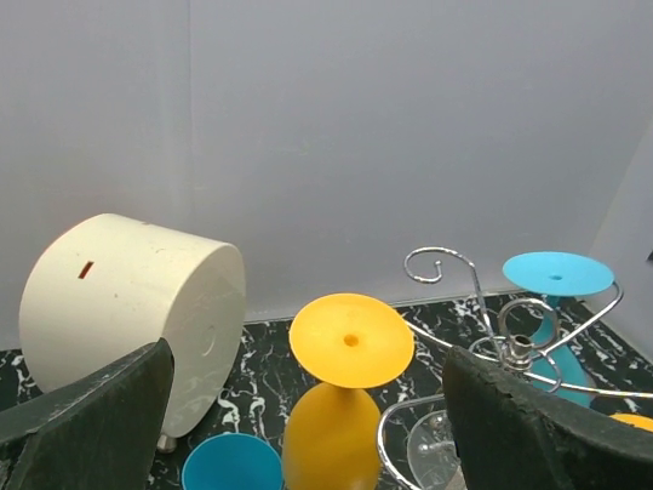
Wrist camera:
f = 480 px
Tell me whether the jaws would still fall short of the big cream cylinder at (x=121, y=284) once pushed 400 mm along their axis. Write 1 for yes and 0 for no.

0

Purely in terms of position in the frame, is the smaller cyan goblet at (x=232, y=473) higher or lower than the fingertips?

lower

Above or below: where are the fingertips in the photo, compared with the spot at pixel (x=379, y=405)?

above

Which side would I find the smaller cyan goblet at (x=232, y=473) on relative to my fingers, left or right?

left

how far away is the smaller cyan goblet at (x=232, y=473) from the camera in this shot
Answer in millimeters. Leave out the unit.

443

